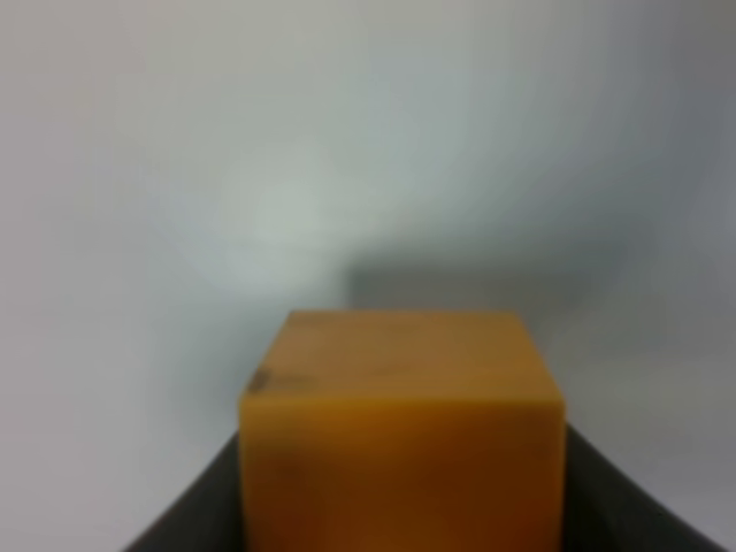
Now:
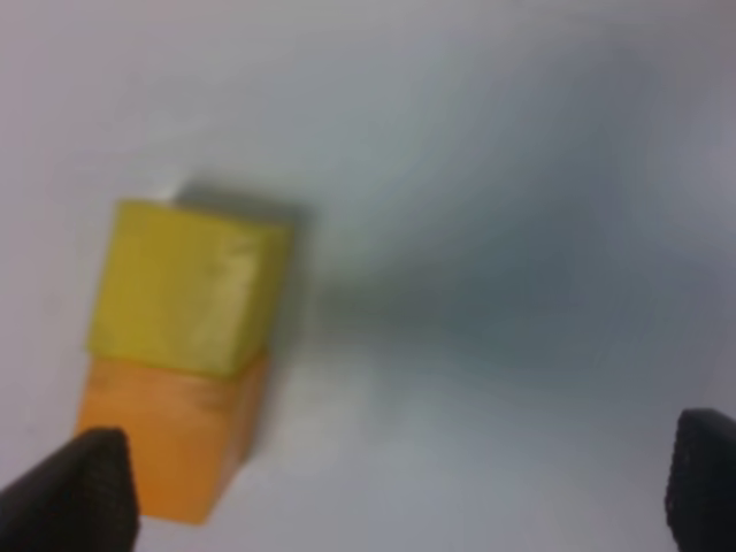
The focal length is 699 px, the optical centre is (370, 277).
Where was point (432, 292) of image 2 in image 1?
out of view
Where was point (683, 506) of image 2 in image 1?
on the gripper
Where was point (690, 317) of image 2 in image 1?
out of view
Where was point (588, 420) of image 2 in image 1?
out of view
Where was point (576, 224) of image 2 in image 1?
out of view
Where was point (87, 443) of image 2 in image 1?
on the gripper
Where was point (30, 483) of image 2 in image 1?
on the gripper
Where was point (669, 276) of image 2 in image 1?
out of view
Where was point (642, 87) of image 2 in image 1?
out of view
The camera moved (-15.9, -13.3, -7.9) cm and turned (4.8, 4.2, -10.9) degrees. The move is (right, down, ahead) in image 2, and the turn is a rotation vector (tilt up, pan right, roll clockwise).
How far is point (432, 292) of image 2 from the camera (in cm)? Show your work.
Same point in image 1: out of view, so can't triangulate
Depth ≈ 21.3 cm
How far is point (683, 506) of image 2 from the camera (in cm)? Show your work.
Same point in image 1: it moves with the camera, so can't triangulate
Depth ≈ 11.7 cm
